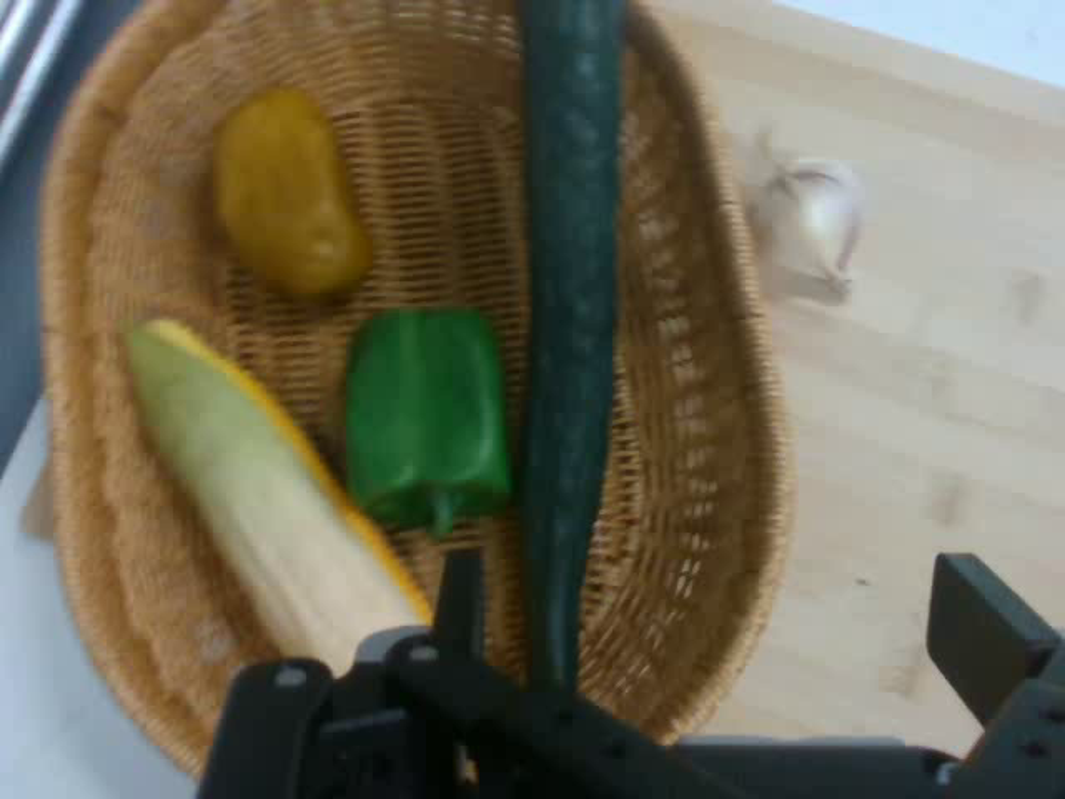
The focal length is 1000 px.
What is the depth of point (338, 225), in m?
0.404
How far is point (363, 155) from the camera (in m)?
0.448
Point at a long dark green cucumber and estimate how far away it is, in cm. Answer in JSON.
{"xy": [569, 318], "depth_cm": 35.4}
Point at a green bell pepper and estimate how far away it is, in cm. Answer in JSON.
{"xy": [428, 418], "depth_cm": 36.8}
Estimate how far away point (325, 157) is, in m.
0.406
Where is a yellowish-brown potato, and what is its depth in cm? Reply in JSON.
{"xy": [287, 190], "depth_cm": 40.2}
